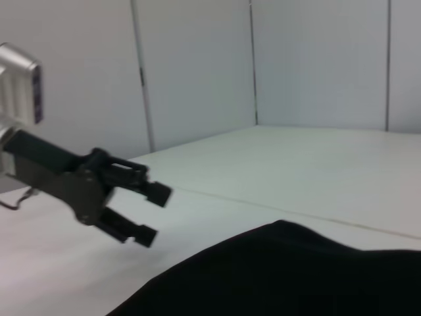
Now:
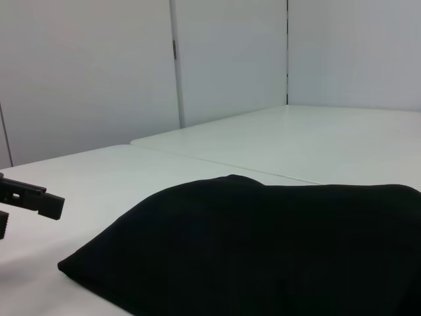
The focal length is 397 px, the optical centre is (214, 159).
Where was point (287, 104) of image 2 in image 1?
[256, 124]
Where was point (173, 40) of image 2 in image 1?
[140, 68]
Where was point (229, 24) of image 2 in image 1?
[195, 49]
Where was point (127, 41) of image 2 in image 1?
[93, 70]
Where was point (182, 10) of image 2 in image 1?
[147, 38]
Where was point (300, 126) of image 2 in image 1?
[267, 147]
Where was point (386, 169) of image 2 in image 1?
[343, 191]
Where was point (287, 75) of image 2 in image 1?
[255, 96]
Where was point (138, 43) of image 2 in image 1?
[104, 71]
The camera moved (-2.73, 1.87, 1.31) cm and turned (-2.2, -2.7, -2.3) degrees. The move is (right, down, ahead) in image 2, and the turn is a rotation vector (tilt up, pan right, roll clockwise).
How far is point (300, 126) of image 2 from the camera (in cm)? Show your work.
In image 1: (267, 147)
Lens distortion: small
Corrected for the turn = (267, 147) rotated by (2.2, 2.7, 2.3) degrees = (287, 134)
Disparity in x = 287 - 300 = -13 px
Pixels from centre = 287 - 214 = 73 px
Depth = (focal length * move right - pixels from centre * move ahead) / disparity = (397 * (-2.73) - 73 * 1.31) / (-13) = (-1083.81 - 95.63) / (-13) = -1179.44 / (-13) = 90.7 cm
